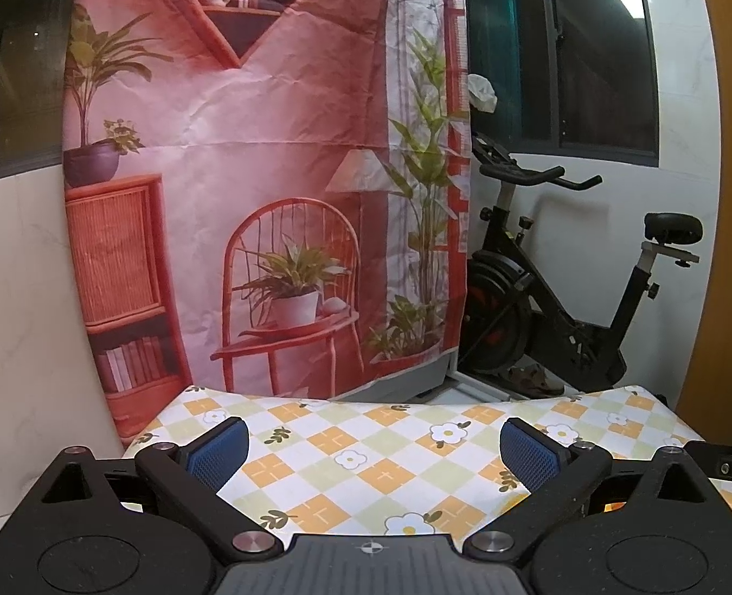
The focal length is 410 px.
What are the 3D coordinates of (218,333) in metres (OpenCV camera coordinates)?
(-0.354, 0.082, 0.930)

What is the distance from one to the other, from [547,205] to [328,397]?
1.183 meters

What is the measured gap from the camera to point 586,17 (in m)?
1.266

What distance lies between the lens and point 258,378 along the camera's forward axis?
3.382 ft

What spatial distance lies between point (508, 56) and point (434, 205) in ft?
3.629

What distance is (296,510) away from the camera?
0.429 meters

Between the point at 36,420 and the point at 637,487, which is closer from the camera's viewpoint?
the point at 637,487

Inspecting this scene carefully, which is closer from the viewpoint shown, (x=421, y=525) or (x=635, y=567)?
(x=635, y=567)

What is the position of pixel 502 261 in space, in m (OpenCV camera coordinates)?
(0.511, -0.141, 1.464)

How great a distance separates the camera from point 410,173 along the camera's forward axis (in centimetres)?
122.0

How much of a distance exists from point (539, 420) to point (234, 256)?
733mm

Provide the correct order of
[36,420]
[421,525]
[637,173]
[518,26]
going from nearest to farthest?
1. [421,525]
2. [36,420]
3. [637,173]
4. [518,26]

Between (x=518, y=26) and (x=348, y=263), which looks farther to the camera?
(x=518, y=26)

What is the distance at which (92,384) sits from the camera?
96.8cm

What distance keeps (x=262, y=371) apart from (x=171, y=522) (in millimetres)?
1016

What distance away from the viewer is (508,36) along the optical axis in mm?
1657

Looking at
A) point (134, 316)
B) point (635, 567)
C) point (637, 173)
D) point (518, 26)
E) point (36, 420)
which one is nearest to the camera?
point (635, 567)

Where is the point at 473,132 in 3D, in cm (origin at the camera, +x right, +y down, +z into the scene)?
(42.1, -66.3, 148.7)

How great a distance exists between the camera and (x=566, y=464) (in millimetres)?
87

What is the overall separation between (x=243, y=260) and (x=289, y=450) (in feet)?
1.737

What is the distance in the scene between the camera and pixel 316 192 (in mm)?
1021

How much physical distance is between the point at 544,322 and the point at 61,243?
158.0cm

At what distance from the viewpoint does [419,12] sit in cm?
108.7
